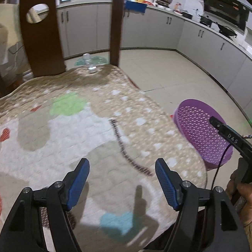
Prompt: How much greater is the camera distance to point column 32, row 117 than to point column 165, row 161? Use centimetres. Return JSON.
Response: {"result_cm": 3.0}

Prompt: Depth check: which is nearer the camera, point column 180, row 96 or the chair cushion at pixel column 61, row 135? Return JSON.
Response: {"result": "chair cushion at pixel column 61, row 135"}

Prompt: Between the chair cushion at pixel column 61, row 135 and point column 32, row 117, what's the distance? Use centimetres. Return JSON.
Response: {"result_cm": 10.6}

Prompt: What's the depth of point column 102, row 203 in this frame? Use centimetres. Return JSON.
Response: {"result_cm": 13.8}

